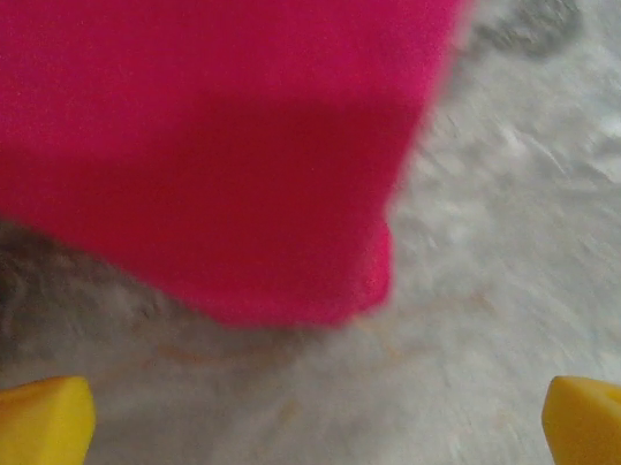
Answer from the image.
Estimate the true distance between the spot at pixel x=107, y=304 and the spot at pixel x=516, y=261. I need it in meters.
0.177
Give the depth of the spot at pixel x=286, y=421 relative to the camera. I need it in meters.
0.159
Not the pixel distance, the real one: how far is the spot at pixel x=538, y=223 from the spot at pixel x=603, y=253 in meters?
0.038
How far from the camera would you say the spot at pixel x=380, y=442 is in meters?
0.164
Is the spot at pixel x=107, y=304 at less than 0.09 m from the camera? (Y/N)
N.
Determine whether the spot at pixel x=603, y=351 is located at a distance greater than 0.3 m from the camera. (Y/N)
N.
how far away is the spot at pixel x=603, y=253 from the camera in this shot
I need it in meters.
0.227
